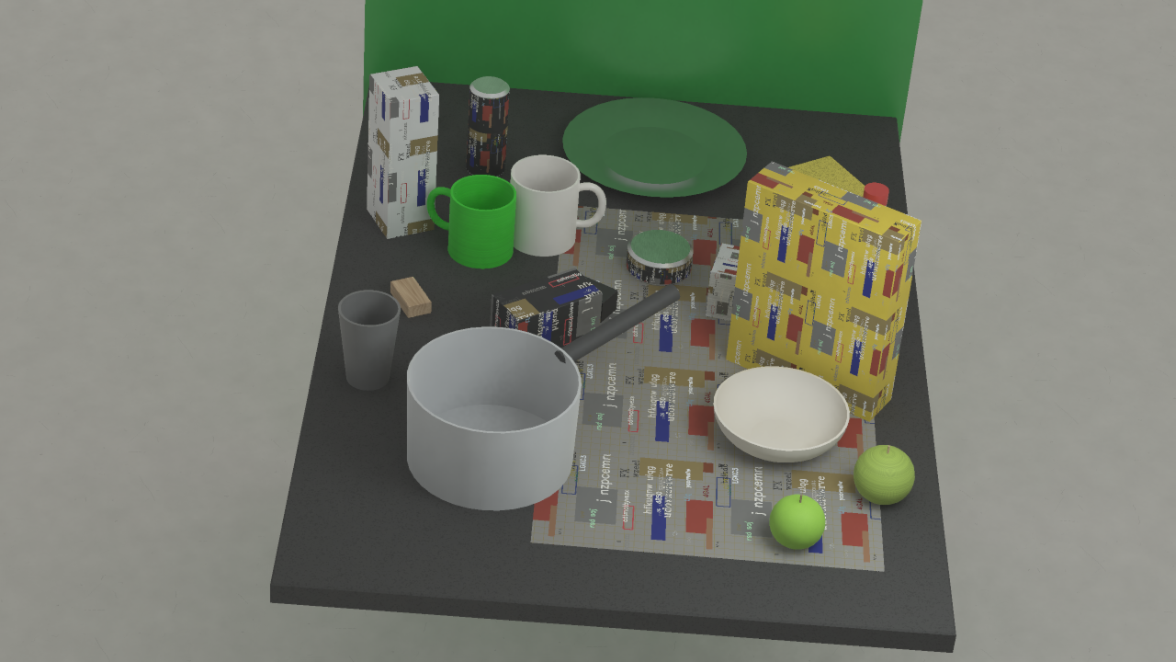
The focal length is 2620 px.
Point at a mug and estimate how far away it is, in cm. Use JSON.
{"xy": [549, 204], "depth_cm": 335.5}
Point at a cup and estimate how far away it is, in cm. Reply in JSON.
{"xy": [368, 336], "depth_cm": 309.1}
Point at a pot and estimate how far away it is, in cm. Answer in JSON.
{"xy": [502, 399], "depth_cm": 313.2}
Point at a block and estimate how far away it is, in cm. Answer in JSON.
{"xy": [411, 297], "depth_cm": 327.8}
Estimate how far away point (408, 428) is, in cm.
300.8
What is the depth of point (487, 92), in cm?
346.5
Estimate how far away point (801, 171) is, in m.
3.546
